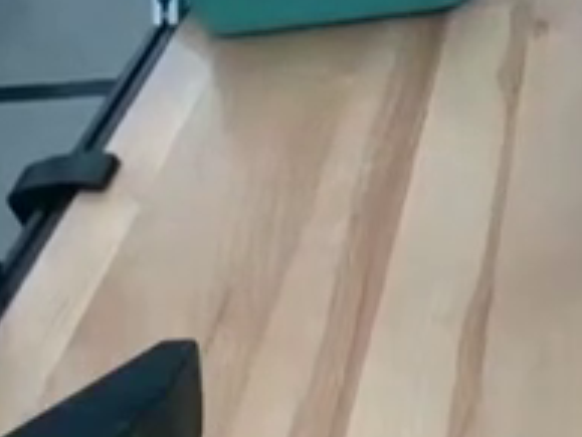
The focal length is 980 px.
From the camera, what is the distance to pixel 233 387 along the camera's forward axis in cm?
38.4

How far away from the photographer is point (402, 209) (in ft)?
1.424

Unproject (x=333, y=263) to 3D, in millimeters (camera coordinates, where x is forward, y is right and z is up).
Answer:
(419, 19, -19)

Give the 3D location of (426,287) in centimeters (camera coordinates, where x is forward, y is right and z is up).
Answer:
(39.4, 5.6, -2.8)

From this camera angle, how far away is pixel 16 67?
2380 millimetres

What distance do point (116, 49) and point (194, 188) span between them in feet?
6.271

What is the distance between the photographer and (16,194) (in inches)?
20.56

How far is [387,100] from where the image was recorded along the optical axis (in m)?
0.499

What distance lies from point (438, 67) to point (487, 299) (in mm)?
169

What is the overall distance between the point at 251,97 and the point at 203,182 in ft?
0.231

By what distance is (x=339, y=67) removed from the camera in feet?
1.749

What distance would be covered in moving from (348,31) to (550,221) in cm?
20.6

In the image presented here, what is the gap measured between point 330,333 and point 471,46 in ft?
0.660

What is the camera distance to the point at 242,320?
16.14 inches

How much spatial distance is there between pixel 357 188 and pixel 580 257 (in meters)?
0.114

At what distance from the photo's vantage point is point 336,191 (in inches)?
17.96

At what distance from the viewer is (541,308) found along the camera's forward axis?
36.9 cm

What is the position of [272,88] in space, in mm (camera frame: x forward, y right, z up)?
(536, -9, 71)

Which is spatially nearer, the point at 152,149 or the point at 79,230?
the point at 79,230
